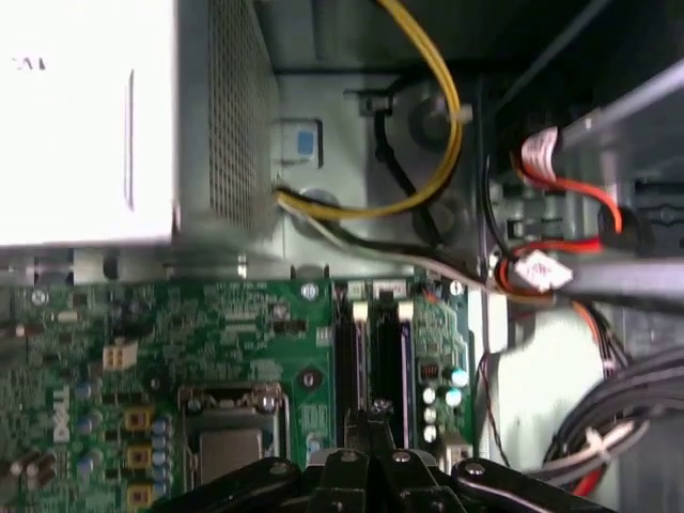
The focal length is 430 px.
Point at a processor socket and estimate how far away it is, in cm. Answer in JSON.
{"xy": [236, 426], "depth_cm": 20.3}
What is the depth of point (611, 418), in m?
0.16
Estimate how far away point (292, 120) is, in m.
0.22
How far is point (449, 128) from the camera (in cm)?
22.4
